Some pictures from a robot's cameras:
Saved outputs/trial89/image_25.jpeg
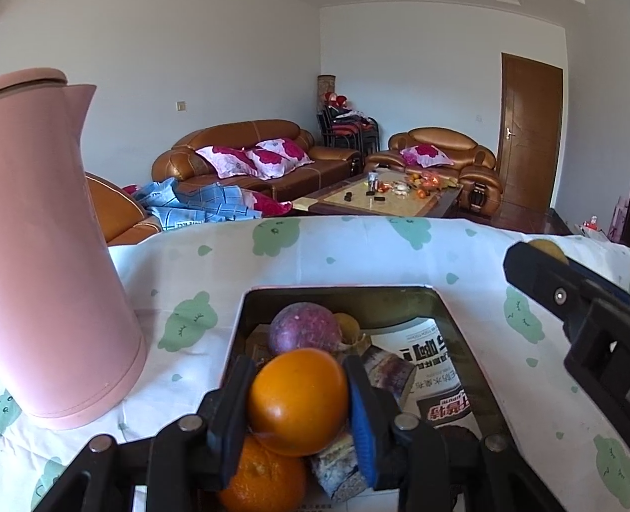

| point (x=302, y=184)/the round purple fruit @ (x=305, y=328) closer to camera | round purple fruit @ (x=305, y=328) |
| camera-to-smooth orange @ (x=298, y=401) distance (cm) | 8.7 |
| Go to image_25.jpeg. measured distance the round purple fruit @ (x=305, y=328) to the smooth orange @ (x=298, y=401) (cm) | 10.0 |
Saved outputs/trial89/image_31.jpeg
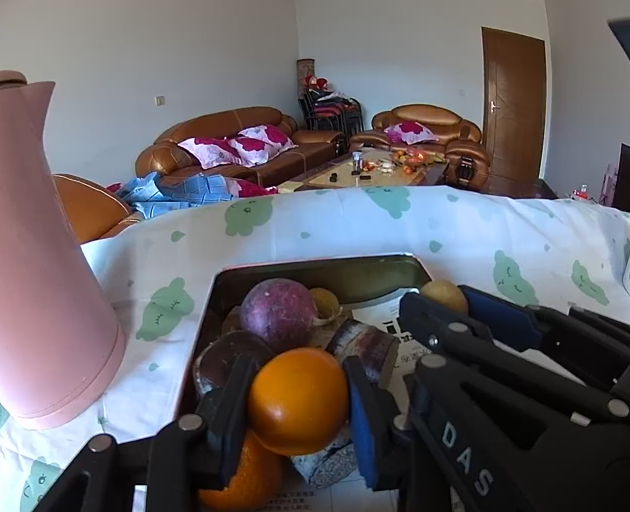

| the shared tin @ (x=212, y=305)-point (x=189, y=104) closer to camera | shared tin @ (x=212, y=305) |
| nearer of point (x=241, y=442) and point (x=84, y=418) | point (x=241, y=442) |
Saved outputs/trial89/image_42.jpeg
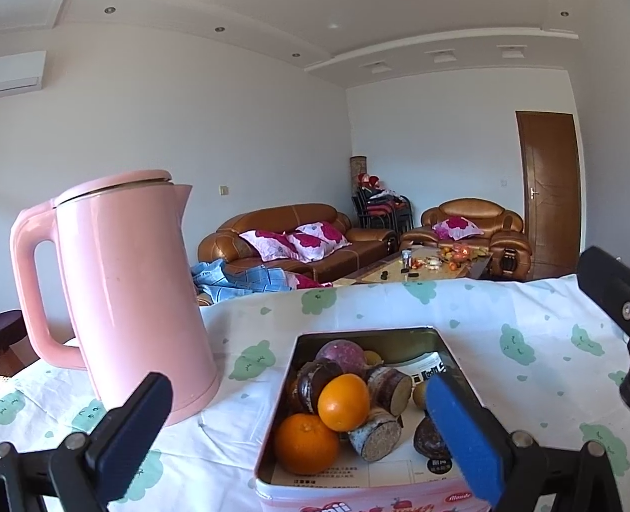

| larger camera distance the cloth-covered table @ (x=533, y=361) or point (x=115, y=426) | cloth-covered table @ (x=533, y=361) |
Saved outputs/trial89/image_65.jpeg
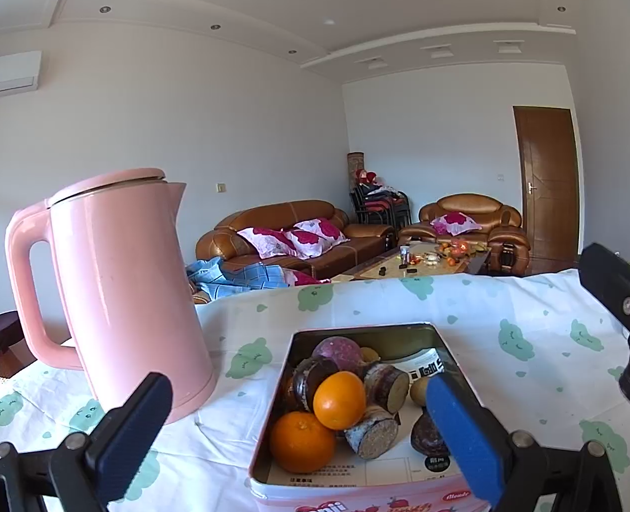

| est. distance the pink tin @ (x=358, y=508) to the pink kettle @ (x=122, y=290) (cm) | 23.3 |
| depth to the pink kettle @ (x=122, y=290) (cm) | 21.7 |
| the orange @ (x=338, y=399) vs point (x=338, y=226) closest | orange @ (x=338, y=399) |
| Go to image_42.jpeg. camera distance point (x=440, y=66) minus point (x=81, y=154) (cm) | 176.5 |
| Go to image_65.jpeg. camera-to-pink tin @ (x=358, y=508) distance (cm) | 11.8 |
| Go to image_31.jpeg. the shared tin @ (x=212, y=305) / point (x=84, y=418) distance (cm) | 12.7 |
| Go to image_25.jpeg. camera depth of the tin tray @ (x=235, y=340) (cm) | 17.9 |
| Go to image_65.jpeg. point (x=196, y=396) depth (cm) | 26.0 |
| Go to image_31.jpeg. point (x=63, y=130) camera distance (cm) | 151.9 |
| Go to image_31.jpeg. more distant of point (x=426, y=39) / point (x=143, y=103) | point (x=426, y=39) |
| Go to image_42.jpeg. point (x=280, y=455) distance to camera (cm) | 17.2 |
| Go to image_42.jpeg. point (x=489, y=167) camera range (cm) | 362.8 |
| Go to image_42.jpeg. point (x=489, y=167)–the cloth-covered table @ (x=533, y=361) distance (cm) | 421.6 |
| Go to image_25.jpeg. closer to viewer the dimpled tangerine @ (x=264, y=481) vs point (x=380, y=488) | point (x=380, y=488) |
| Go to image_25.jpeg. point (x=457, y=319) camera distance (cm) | 25.7 |
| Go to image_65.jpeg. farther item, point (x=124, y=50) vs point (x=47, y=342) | point (x=124, y=50) |
